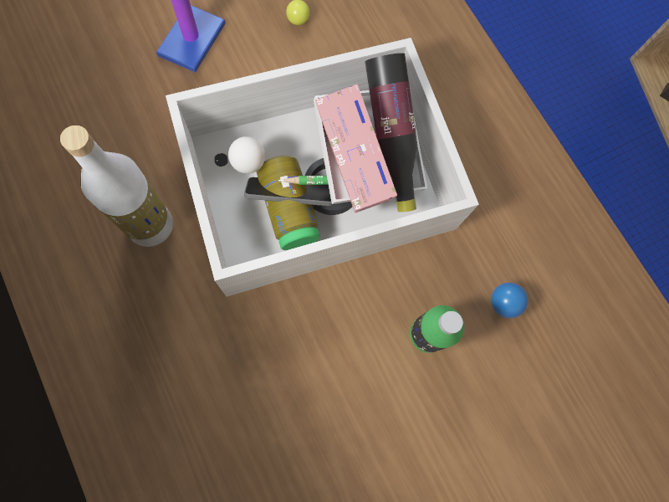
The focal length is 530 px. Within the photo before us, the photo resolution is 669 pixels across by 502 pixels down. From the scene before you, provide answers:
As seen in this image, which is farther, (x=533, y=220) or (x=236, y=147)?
(x=533, y=220)

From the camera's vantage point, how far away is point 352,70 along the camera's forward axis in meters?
0.868

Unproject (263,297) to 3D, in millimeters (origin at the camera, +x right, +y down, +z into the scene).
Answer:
(-115, 75, 846)

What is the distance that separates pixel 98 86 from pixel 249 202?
1.136 ft

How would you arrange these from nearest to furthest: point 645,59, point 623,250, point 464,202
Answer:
point 464,202
point 623,250
point 645,59

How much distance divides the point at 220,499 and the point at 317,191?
0.484m

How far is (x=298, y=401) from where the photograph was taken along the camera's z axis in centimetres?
80.6

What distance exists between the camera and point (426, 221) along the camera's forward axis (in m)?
0.781

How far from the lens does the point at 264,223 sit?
87.6 centimetres

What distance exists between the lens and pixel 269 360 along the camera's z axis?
820mm

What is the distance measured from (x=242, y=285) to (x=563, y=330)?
1.723 feet

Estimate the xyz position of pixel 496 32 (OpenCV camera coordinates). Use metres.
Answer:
(0.595, -0.805, 1.935)

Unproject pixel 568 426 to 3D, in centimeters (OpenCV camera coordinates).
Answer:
(36.5, 27.4, 82.2)

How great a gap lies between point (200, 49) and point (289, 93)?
0.206 metres

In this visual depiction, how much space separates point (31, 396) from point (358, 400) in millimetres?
468

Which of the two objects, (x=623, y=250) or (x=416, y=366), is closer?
(x=416, y=366)

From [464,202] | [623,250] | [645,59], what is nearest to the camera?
[464,202]

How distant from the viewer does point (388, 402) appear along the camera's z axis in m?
0.814

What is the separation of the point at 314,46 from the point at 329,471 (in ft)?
2.411

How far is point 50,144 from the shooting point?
89.3 centimetres

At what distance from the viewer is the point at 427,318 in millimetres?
750

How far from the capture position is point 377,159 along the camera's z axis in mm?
726
